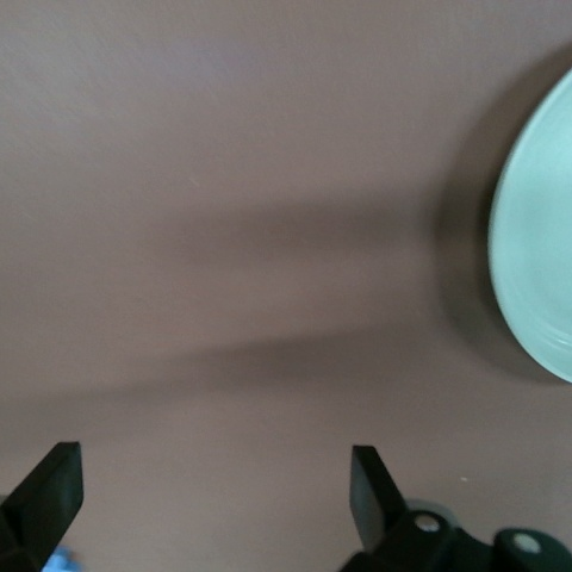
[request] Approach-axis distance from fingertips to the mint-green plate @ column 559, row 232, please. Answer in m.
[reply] 0.093
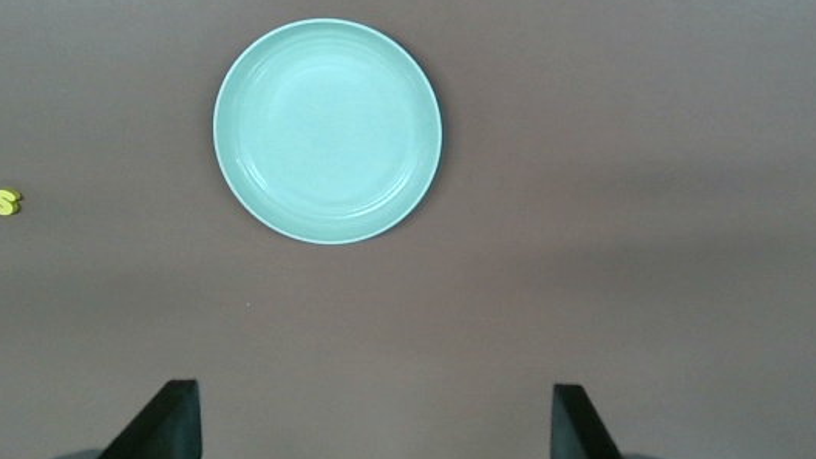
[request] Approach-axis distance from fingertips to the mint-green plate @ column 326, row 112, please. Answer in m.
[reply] 0.386
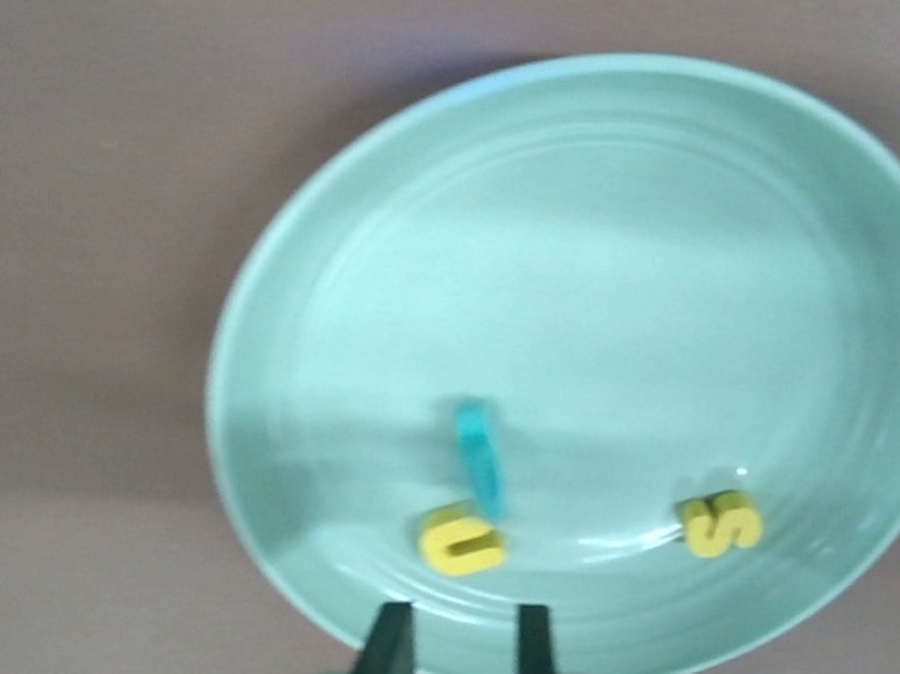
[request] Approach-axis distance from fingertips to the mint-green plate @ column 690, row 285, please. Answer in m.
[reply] 0.038
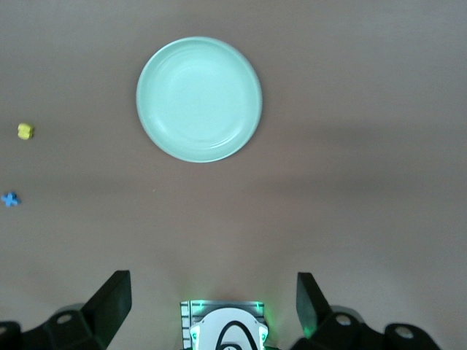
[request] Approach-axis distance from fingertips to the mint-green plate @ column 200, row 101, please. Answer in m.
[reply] 0.330
